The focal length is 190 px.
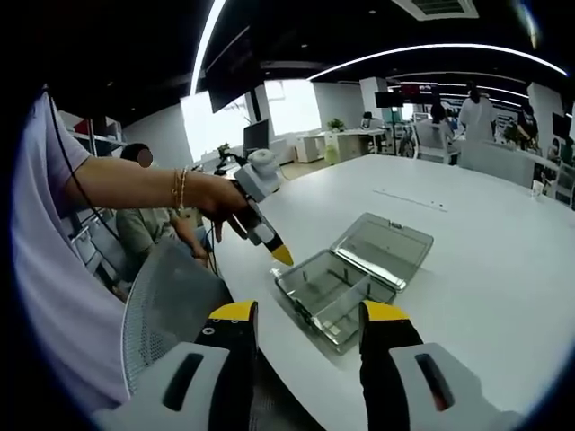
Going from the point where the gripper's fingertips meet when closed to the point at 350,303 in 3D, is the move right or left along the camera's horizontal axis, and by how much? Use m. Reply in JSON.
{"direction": "right", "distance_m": 0.063}

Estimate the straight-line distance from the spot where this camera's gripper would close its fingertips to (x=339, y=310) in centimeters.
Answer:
15.2

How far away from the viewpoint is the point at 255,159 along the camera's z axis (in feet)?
0.926

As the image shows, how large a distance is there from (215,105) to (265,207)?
85.4cm

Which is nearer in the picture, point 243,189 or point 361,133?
point 243,189

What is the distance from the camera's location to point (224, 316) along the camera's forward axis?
0.269ft

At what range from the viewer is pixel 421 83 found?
1.823 m

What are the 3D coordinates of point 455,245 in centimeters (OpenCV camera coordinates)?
(34.8, 6.1, 32.3)

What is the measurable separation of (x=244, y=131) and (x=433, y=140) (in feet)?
6.487

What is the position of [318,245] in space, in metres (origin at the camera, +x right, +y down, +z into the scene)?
(0.040, 0.064, 0.446)

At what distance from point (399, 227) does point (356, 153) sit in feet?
14.028

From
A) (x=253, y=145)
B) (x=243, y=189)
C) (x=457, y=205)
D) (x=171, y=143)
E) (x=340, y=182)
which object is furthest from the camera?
(x=171, y=143)

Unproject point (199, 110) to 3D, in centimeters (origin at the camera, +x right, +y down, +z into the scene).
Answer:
(-240.9, -255.1, 345.4)

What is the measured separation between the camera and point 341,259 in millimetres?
325

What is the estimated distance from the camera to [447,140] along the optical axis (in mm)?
1486

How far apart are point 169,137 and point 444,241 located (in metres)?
4.914

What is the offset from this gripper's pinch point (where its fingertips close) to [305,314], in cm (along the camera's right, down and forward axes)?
(-0.6, 7.8, 11.2)

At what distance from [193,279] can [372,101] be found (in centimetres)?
668.8

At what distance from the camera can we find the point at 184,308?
0.232 m

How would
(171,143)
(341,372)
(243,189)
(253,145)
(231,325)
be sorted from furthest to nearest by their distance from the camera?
1. (171,143)
2. (253,145)
3. (243,189)
4. (341,372)
5. (231,325)

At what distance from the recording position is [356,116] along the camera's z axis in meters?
5.627

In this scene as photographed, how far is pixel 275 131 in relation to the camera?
4635 millimetres

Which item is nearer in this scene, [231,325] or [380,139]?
[231,325]

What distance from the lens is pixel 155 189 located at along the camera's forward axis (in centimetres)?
21.9

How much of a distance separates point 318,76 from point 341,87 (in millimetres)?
972

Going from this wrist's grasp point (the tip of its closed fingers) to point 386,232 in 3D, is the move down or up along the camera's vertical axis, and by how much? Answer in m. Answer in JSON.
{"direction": "up", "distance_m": 0.030}
